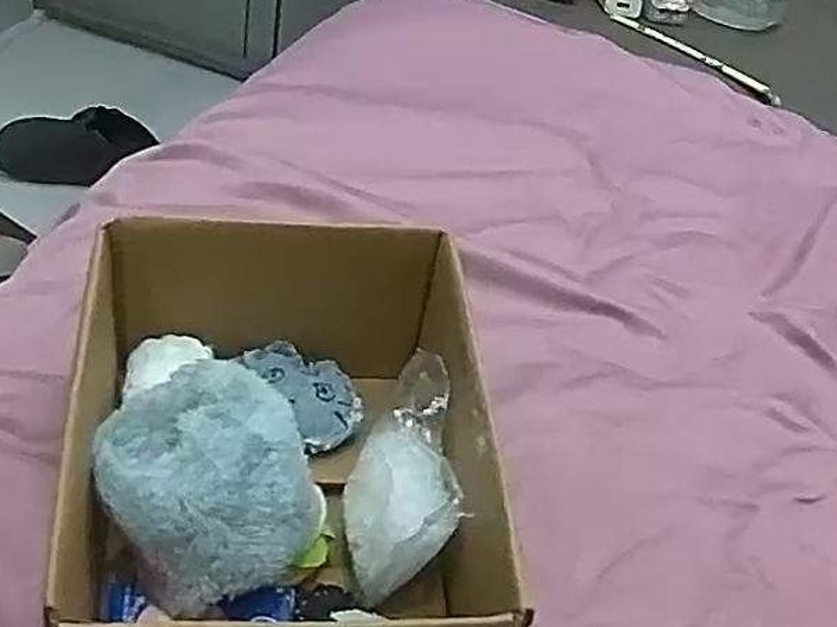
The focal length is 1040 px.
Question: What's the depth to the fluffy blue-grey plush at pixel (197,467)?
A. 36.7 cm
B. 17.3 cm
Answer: A

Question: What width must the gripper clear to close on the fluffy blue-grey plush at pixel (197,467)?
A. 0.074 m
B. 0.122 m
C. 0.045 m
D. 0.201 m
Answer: A

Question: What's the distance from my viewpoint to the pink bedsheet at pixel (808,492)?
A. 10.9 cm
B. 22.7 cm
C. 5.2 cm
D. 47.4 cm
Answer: D

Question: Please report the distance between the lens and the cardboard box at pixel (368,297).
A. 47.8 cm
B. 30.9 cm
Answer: A

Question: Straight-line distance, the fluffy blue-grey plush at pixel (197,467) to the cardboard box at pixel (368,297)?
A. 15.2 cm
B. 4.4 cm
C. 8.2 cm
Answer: A

